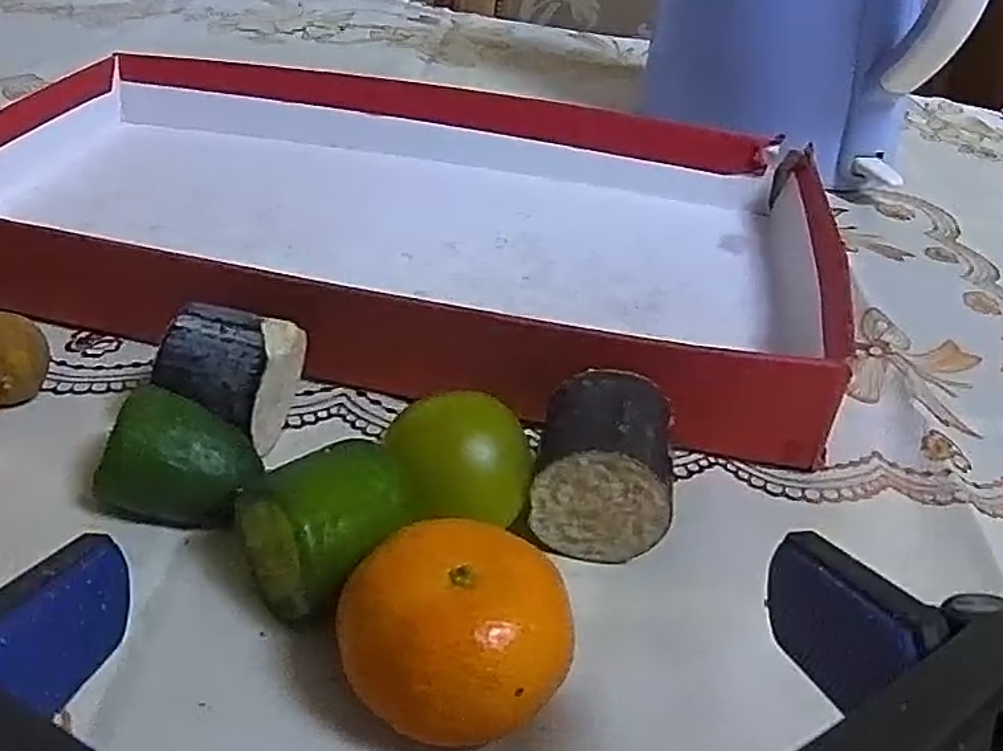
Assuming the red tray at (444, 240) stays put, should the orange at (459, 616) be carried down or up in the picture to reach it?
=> up
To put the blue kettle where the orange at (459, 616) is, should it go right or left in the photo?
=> left
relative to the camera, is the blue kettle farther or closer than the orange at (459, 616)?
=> farther
